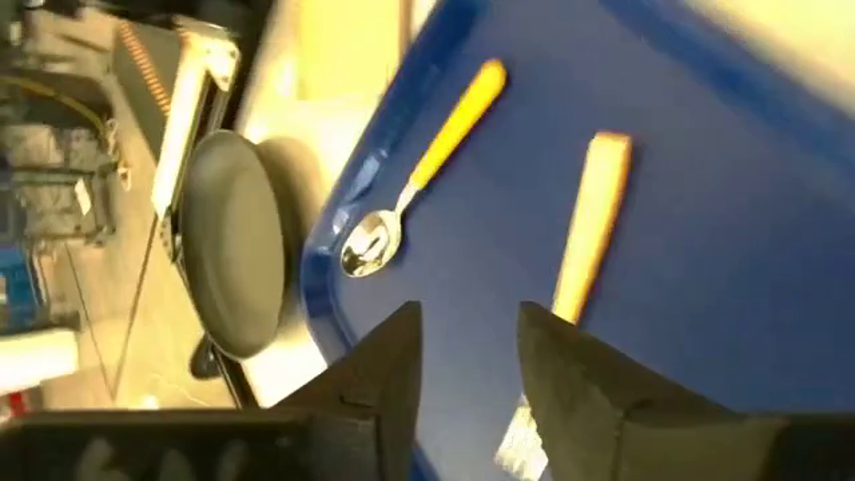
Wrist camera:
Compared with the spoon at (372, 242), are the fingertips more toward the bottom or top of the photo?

bottom

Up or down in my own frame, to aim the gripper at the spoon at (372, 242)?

down

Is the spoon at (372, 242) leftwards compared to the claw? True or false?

true

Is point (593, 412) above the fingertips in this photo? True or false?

false

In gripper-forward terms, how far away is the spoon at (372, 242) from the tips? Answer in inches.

7.3 in

